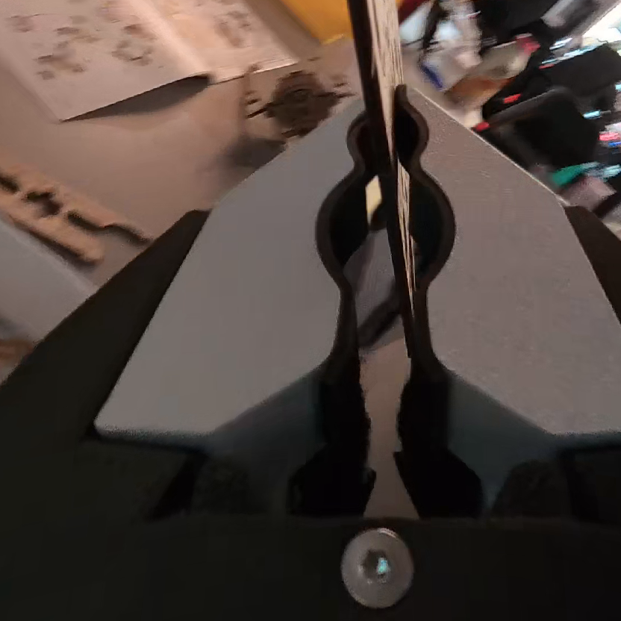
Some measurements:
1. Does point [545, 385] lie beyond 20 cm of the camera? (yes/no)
no
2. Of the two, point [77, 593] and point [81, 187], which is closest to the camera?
For point [77, 593] versus point [81, 187], closer to the camera is point [77, 593].
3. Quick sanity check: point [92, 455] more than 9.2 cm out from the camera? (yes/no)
no
